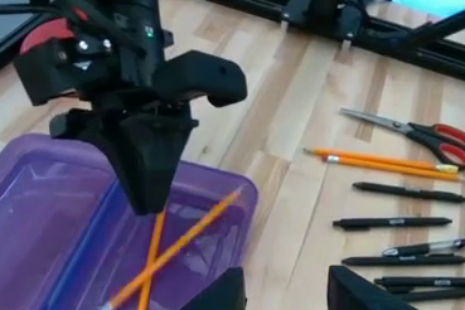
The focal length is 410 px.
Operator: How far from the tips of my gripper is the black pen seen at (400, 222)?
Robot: 0.389 m
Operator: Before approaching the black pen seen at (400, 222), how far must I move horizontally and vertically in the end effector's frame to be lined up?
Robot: right by 0.156 m, down by 0.112 m
